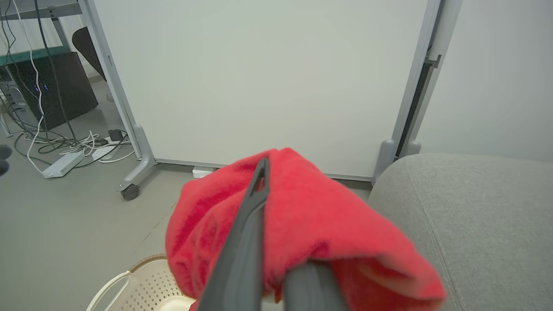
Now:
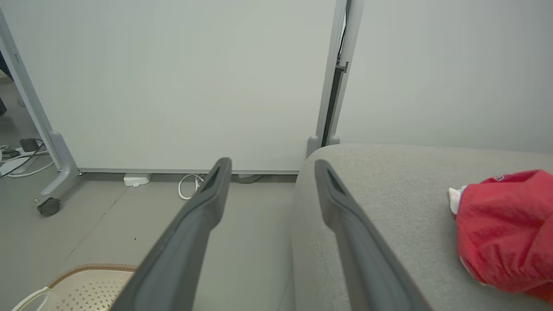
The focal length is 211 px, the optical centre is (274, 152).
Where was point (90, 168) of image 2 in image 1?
[164, 159]
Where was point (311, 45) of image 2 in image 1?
[397, 36]
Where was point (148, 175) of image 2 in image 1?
[214, 169]
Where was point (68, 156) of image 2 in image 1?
[147, 147]
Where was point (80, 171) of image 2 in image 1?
[156, 161]
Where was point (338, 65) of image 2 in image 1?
[428, 59]
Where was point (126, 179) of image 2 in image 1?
[194, 171]
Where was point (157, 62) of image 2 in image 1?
[231, 60]
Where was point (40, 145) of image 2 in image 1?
[124, 135]
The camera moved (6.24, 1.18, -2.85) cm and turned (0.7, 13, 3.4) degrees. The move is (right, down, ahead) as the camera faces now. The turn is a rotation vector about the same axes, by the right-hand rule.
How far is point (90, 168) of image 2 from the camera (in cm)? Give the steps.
In image 1: (164, 159)
Lens distortion: too large to triangulate
Estimated depth ≈ 82.3 cm
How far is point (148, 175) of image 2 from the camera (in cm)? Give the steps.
In image 1: (214, 169)
Lens distortion: small
Corrected for the turn = (214, 169) rotated by (-0.7, -13, -3.4) degrees = (159, 179)
Shift in x = 159 − 148 = 11 px
Pixels from centre = 159 − 274 = -115 px
Depth = (focal length × move right − pixels from centre × move ahead) / shift = (211 × 6.24 − (-115) × (-2.85)) / 11 = (1316.64 − 327.75) / 11 = 988.89 / 11 = 89.9 cm
